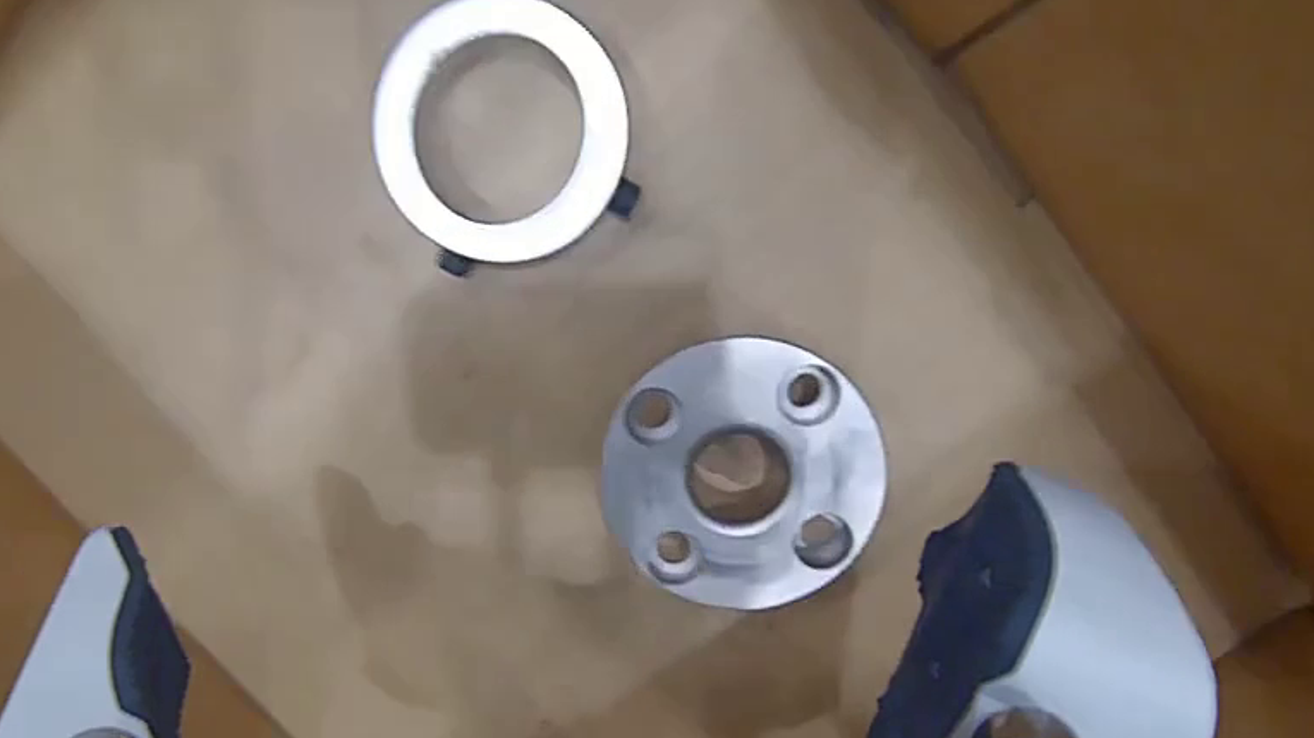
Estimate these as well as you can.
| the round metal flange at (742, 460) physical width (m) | 0.056 |
